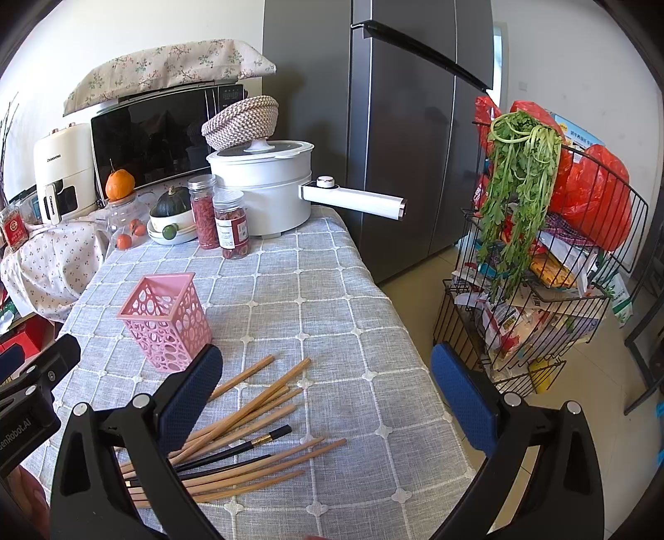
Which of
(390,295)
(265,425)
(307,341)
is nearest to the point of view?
(265,425)

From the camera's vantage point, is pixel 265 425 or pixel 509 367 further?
pixel 509 367

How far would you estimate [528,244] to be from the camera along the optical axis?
0.799ft

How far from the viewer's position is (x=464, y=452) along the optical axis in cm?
18.3

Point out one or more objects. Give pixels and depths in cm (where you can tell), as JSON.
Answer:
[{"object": "tiled floor", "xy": [419, 290], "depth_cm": 90.6}, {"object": "wire rack", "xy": [552, 299]}, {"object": "tall grey refrigerator", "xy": [398, 137], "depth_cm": 59.3}]

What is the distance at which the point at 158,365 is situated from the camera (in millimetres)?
255

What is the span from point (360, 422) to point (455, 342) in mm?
399

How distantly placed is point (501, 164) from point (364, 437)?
351 millimetres

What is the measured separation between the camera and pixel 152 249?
19.70 inches

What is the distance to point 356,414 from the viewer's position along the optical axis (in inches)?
9.17

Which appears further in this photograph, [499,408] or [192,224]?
[192,224]

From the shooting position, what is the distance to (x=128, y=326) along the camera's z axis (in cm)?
21.0

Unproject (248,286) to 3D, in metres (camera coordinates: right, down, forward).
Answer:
(-0.130, 0.020, 0.409)

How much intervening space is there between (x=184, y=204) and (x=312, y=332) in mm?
425

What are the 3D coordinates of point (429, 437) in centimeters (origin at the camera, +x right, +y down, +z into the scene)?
(10.3, 16.3, 20.3)

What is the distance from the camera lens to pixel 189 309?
25.4cm

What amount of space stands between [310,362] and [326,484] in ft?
0.463

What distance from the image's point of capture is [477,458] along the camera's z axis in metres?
0.407
